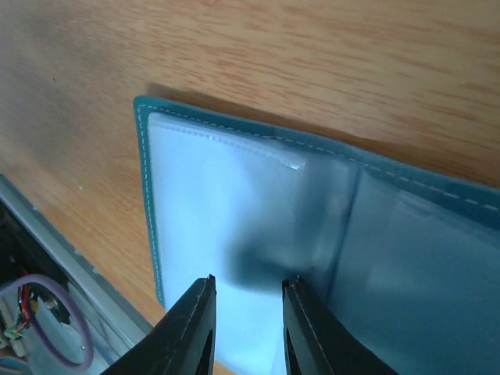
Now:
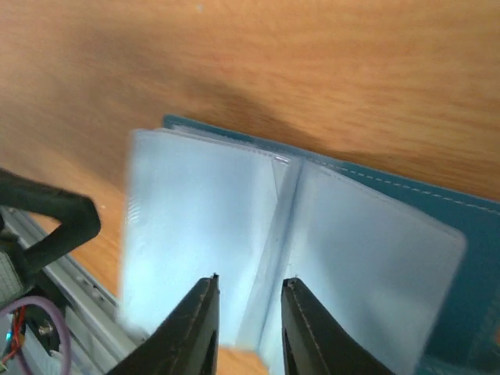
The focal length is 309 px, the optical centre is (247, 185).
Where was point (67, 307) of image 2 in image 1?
[69, 284]
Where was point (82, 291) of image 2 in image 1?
[80, 268]
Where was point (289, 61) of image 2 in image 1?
out of view
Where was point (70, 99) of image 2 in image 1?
[15, 47]
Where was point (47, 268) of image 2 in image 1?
[41, 241]
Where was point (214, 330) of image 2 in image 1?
on the gripper
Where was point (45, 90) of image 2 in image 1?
out of view
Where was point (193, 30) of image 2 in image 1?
out of view
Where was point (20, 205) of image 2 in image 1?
moved
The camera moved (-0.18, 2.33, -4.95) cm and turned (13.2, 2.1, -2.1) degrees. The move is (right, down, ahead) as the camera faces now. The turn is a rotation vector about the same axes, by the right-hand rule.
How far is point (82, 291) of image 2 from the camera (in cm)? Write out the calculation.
In image 1: (80, 268)
Lens distortion: small
Without the rotation = (80, 268) rotated by (-13.2, -2.1, 2.1) degrees = (43, 346)
Shift in y = 346 − 291 = 55 px
Pixels from centre = 346 − 185 = 161 px
Depth = (focal length × move down − pixels from centre × move ahead) ÷ shift = (309 × 2.33 − 161 × (-4.95)) ÷ 55 = (719.97 − (-796.95)) ÷ 55 = 1516.92 ÷ 55 = 27.6 cm
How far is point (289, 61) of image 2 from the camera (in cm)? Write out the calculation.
In image 1: out of view, so can't triangulate
Depth by eye ≈ 12.0 cm
